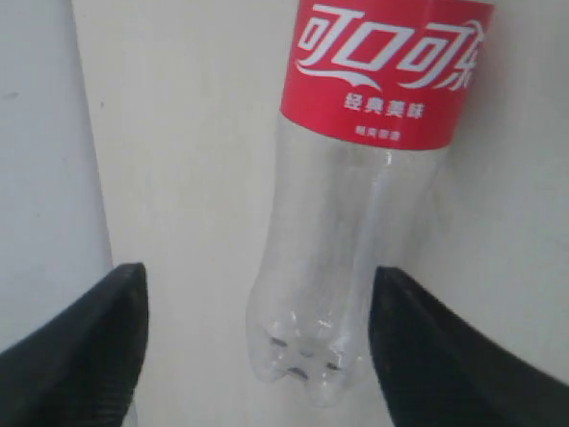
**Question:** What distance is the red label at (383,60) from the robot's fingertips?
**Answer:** Around 75 mm

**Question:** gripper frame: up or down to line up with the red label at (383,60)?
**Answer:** Up

